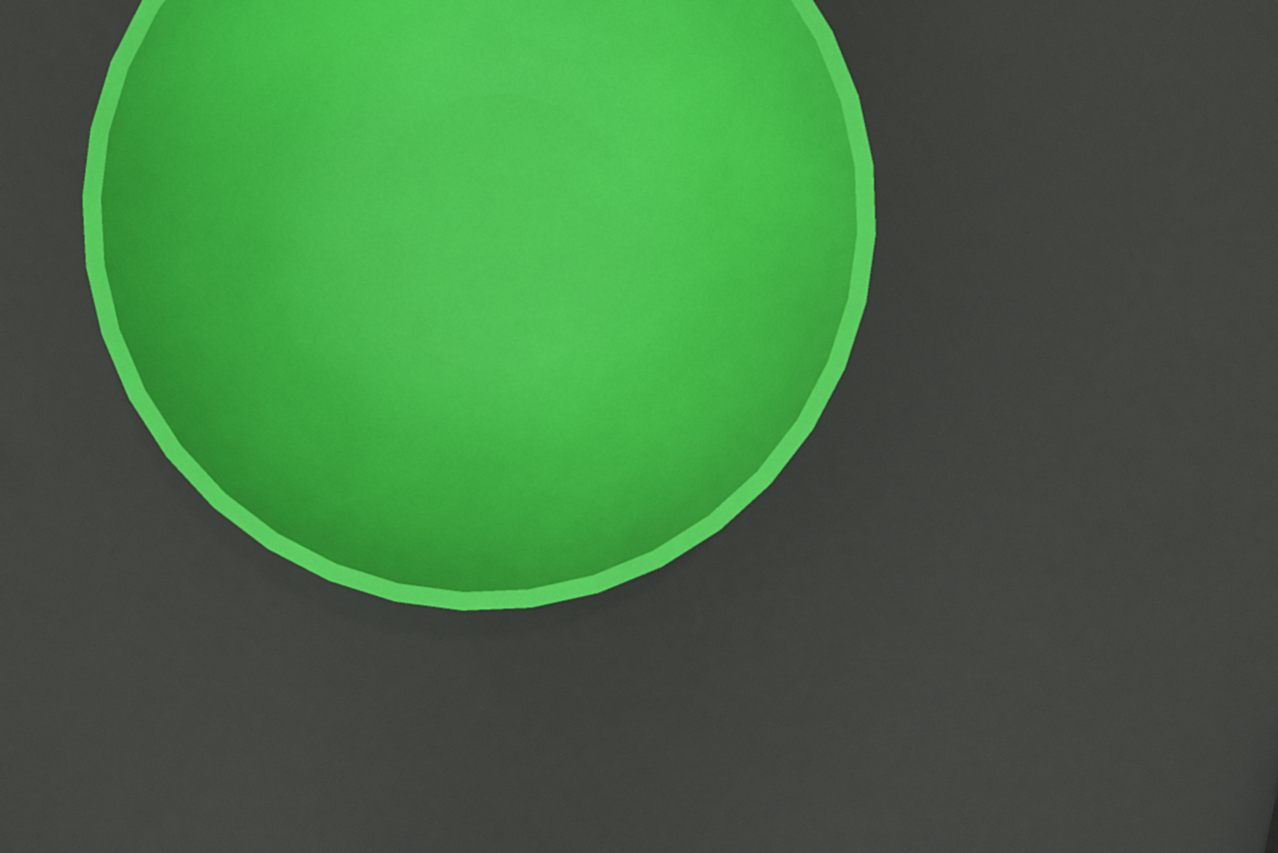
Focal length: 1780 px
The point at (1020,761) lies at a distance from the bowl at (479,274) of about 140 mm.
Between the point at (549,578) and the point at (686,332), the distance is 59 mm.
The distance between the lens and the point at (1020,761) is 345 mm.
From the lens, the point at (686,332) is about 333 mm away.
